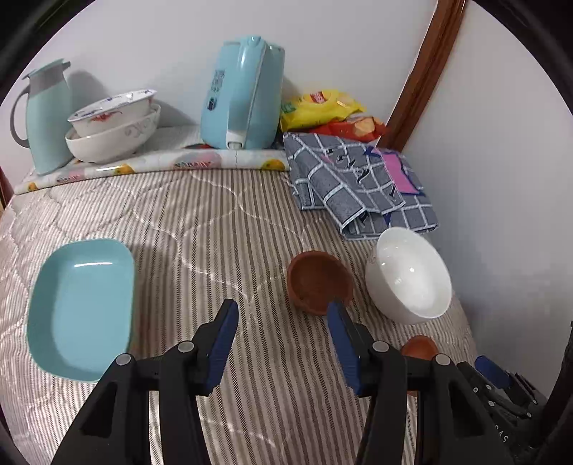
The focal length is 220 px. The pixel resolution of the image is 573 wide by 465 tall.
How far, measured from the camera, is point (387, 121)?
1.669 ft

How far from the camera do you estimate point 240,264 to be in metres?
0.24

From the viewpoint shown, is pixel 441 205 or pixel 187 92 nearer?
pixel 187 92

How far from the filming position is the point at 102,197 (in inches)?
9.48

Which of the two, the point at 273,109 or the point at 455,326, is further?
the point at 273,109

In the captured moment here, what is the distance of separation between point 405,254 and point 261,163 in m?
0.25

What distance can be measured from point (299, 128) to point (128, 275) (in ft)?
1.26

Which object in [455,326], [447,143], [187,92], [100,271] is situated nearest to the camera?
[100,271]

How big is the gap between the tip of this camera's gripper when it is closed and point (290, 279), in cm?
7.8

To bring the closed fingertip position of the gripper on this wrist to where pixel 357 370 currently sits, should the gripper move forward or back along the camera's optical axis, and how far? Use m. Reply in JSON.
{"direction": "back", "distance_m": 0.063}

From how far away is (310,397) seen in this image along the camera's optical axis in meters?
0.17

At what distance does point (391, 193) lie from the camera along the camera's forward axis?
340mm

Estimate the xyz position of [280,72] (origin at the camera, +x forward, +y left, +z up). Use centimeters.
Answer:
(27.9, 0.4, 29.5)

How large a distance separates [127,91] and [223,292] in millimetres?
476

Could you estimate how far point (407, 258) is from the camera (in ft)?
0.85

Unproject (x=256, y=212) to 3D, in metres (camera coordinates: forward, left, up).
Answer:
(0.291, 0.036, 0.049)

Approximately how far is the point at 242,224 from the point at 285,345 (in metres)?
0.15

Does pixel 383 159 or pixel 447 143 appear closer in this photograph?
pixel 383 159

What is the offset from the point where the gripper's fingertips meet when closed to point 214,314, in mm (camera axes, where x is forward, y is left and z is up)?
(68, 66, -28)

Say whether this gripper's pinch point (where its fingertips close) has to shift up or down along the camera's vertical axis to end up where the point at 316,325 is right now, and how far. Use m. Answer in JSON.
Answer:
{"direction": "down", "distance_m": 0.043}

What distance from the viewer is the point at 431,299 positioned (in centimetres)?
22.6

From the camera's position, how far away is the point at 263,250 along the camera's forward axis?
10.06 inches

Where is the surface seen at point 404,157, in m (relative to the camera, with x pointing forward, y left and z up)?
(0.393, -0.261, 0.197)

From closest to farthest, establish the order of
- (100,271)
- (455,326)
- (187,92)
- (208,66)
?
(100,271), (455,326), (208,66), (187,92)

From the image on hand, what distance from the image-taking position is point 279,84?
0.983 ft

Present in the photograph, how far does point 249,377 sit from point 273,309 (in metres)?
0.07

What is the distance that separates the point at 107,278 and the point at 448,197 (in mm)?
645
